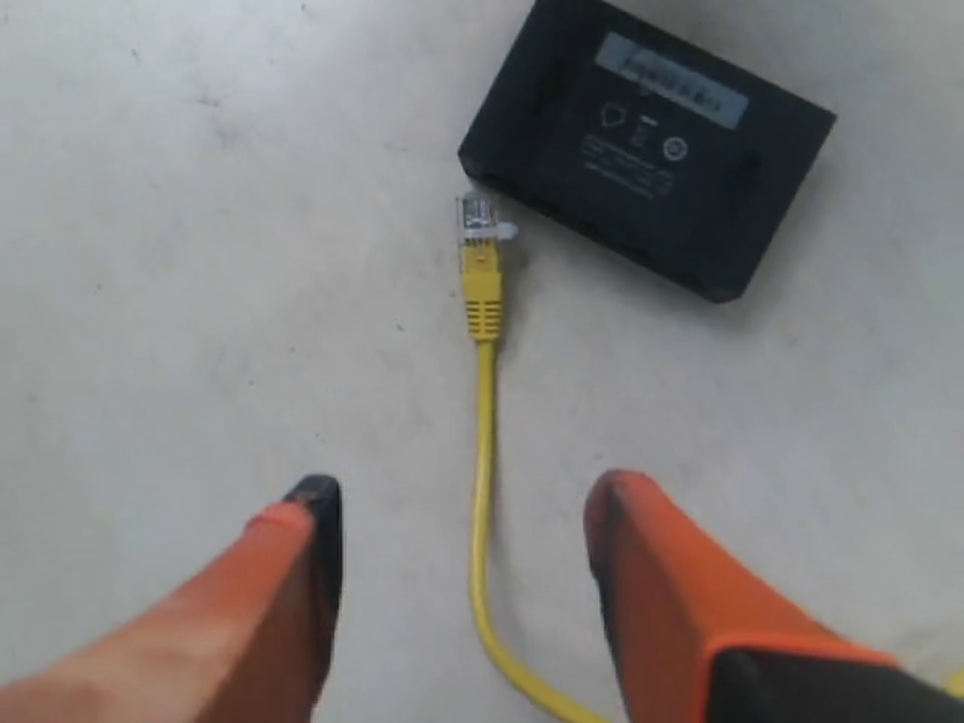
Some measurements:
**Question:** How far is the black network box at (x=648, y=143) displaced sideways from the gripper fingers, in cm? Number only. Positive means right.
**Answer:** 4.5

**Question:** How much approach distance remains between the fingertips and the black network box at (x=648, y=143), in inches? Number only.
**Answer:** 3.7

